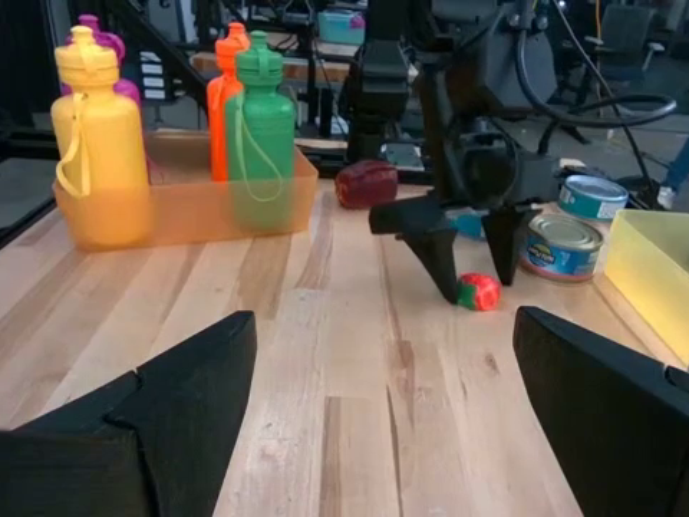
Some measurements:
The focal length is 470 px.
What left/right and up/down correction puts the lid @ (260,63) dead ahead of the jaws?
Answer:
left 10.1 cm, up 7.1 cm
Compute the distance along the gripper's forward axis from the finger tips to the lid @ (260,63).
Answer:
about 39.3 cm
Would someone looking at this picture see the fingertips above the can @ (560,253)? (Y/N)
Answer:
N
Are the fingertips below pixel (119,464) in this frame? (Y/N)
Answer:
N
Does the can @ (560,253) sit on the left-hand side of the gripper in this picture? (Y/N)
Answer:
N
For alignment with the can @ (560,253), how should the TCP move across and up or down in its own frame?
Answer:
right 19.5 cm, down 10.4 cm
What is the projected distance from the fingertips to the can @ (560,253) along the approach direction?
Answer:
about 33.6 cm
